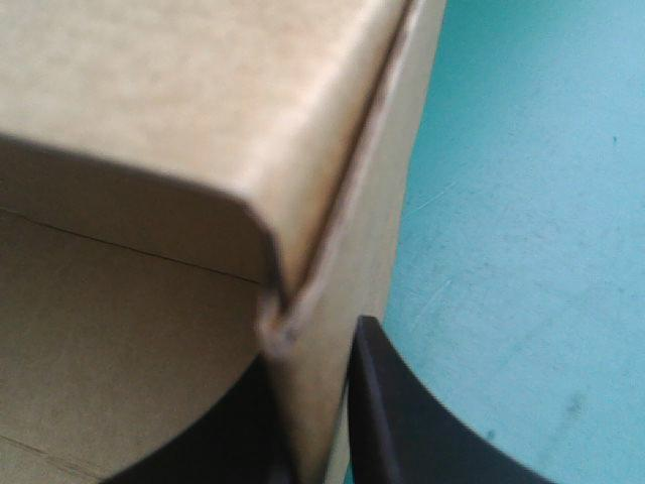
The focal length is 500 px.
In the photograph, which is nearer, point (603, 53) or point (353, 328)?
point (353, 328)

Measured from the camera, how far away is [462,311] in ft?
0.788

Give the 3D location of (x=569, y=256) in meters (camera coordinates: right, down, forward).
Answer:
(0.123, 0.019, 0.248)

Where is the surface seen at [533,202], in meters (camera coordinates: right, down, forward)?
(0.112, -0.009, 0.265)

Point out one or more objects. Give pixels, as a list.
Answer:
- side wall (343, 252)

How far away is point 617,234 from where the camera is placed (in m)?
0.251

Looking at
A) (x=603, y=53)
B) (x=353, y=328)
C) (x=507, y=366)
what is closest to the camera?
(x=353, y=328)

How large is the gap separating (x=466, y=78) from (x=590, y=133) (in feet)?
0.258

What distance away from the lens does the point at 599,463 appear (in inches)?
8.02

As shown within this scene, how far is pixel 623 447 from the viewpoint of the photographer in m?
0.206

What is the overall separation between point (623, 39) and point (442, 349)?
23.2cm

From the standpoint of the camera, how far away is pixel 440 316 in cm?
24.0

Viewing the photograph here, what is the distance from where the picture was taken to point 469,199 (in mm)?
270

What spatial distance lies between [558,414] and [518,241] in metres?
0.083

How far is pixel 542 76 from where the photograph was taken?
12.06 inches

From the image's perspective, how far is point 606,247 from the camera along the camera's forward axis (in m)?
0.248

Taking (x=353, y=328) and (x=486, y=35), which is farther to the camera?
(x=486, y=35)

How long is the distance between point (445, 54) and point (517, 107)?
6.0 centimetres
